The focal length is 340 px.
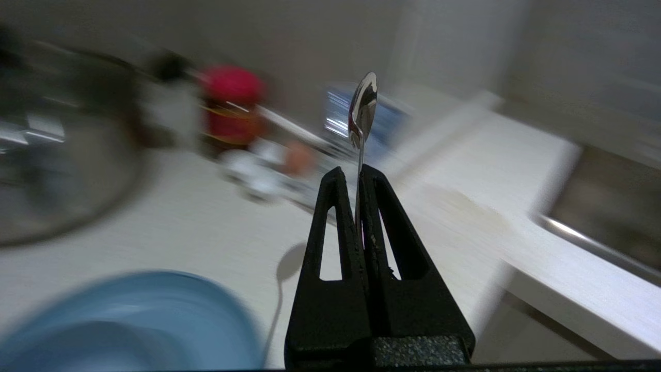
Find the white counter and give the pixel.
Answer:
(206, 233)

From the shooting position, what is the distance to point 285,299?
0.345 m

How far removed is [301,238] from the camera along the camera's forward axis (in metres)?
0.422

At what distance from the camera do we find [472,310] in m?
0.348

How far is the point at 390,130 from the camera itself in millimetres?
434
